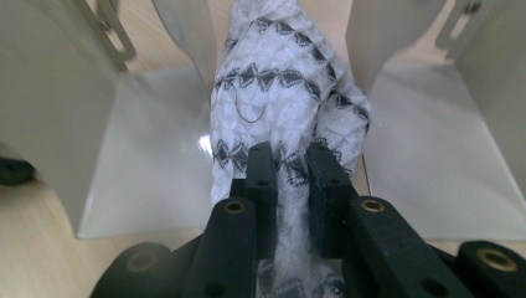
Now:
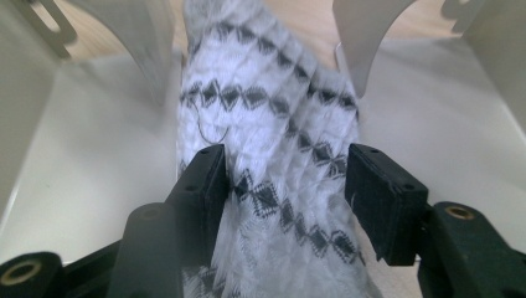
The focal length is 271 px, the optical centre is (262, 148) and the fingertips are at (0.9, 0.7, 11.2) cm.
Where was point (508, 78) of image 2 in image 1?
[488, 101]
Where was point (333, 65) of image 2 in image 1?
[351, 79]
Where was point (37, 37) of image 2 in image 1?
[106, 56]
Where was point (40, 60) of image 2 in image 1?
[107, 73]
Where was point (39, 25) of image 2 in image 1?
[108, 46]
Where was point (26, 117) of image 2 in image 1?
[99, 120]
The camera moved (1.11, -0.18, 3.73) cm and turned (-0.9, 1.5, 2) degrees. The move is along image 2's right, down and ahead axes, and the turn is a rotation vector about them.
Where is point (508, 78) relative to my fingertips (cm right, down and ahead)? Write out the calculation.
Same point in image 1: (488, 101)
Lens distortion: small
Corrected for the turn = (488, 101) rotated by (0.9, -1.5, -2) degrees = (475, 90)
Shift in x = 475 − 508 = -33 px
Pixels from centre = 475 − 262 = 213 px
Depth = (focal length × move right − pixels from centre × move ahead) / shift = (271 × 1.11 − 213 × 3.73) / (-33) = (300.81 − 794.49) / (-33) = -493.68 / (-33) = 15.0 cm
Right of the camera = (x − centre x) × depth / focal length = (508 − 262) × 15.0 / 271 = 13.6 cm
Down from the camera = (y − centre y) × depth / focal length = (78 − 148) × 15.0 / 271 = -3.9 cm
From the fingertips = (right, down, depth) − fingertips = (13.6, -3.9, 15.0) − (0.9, 0.7, 11.2) = (12.7, -4.6, 3.8) cm
Between the fingers? no
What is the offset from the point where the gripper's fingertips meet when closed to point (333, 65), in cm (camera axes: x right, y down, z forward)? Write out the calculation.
Same point in image 1: (351, 79)
Lens distortion: small
Corrected for the turn = (351, 79) rotated by (0.9, -1.5, -2) degrees = (341, 72)
Shift in x = 341 − 333 = 8 px, too small to triangulate
Depth by eye ≈ 17.0 cm
Right of the camera = (x − centre x) × depth / focal length = (333 − 262) × 17.0 / 271 = 4.5 cm
Down from the camera = (y − centre y) × depth / focal length = (65 − 148) × 17.0 / 271 = -5.2 cm
From the fingertips = (right, down, depth) − fingertips = (4.5, -5.2, 17.0) − (0.9, 0.7, 11.2) = (3.6, -5.9, 5.8) cm
Between the fingers? no
